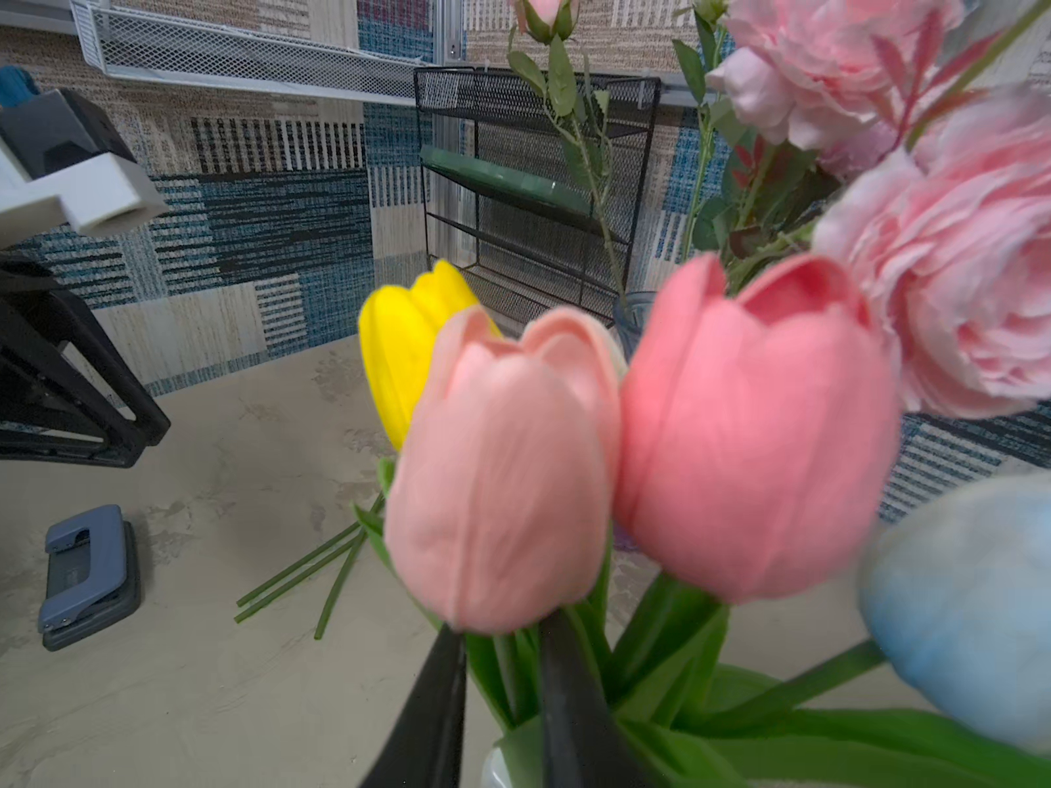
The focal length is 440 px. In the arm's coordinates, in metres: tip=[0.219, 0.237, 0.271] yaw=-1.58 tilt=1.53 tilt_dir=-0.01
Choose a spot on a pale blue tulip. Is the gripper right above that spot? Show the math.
Pale blue tulip: at (1006, 615)
Spot straight below the gripper: (502, 685)
Gap right in the picture ≈ 0.071 m
Gap up in the picture ≈ -0.015 m, ignoring height (the point only appears above the landing spot because of the viewpoint)
Picture right, in the arm's axes = (cos(yaw), sin(yaw)) = (cos(-1.58), sin(-1.58)) = (-0.009, -1.000)
Picture up, in the arm's axes = (-sin(yaw), cos(yaw)) = (1.000, -0.009)
Move = gap right × picture right + gap up × picture up = 0.071 × (-0.009, -1.000) + (-0.015) × (1.000, -0.009) = (-0.016, -0.071) m
New position = tip + move = (0.219, 0.237) + (-0.016, -0.071) = (0.203, 0.166) m
Length of the move = √((-0.016)² + (-0.071)²) = 0.073 m
Lined up (within 0.02 m)? 0.073 ≥ 0.02, so no
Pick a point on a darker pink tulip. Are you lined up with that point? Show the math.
Darker pink tulip: at (749, 438)
Spot straight below the gripper: (502, 685)
Gap right in the picture ≈ 0.024 m
Gap up in the picture ≈ -0.014 m, ignoring height (the point only appears above the landing spot because of the viewpoint)
Picture right, in the arm's axes = (cos(yaw), sin(yaw)) = (cos(-1.58), sin(-1.58)) = (-0.009, -1.000)
Picture up, in the arm's axes = (-sin(yaw), cos(yaw)) = (1.000, -0.009)
Move = gap right × picture right + gap up × picture up = 0.024 × (-0.009, -1.000) + (-0.014) × (1.000, -0.009) = (-0.014, -0.024) m
New position = tip + move = (0.219, 0.237) + (-0.014, -0.024) = (0.205, 0.213) m
Length of the move = √((-0.014)² + (-0.024)²) = 0.028 m
Lined up (within 0.02 m)? 0.028 ≥ 0.02, so no
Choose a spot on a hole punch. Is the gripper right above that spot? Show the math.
Hole punch: at (86, 579)
Spot straight below the gripper: (502, 685)
Gap right in the picture ≈ -0.326 m
Gap up in the picture ≈ 0.185 m
Picture right, in the arm's axes = (cos(yaw), sin(yaw)) = (cos(-1.58), sin(-1.58)) = (-0.009, -1.000)
Picture up, in the arm's axes = (-sin(yaw), cos(yaw)) = (1.000, -0.009)
Move = gap right × picture right + gap up × picture up = -0.326 × (-0.009, -1.000) + 0.185 × (1.000, -0.009) = (0.188, 0.324) m
New position = tip + move = (0.219, 0.237) + (0.188, 0.324) = (0.407, 0.561) m
Length of the move = √(0.188² + 0.324²) = 0.375 m
Lined up (within 0.02 m)? 0.375 ≥ 0.02, so no
